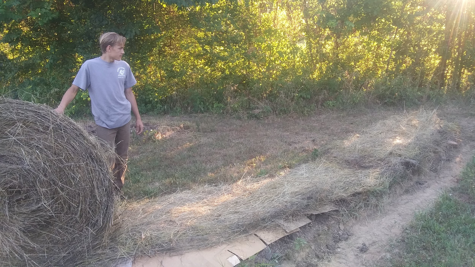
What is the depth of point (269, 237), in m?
3.44
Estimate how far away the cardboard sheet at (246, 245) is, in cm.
325.6
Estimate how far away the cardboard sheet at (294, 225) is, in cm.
359.4
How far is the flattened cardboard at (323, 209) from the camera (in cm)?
387.7
